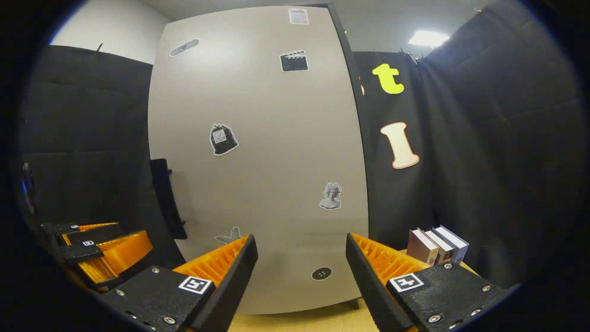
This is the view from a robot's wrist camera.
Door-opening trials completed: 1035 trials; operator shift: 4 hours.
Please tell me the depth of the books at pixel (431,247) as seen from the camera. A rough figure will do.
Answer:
Around 35 centimeters
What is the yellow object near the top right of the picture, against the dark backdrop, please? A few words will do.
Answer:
A letter t
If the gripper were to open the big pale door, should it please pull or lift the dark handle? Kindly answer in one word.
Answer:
Pull
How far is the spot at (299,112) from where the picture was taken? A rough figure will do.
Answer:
Around 29 centimeters
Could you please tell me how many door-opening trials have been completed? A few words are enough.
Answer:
1035 trials
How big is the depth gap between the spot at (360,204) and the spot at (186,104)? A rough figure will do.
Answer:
Around 6 centimeters
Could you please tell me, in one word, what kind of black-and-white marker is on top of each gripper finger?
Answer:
Fiducial
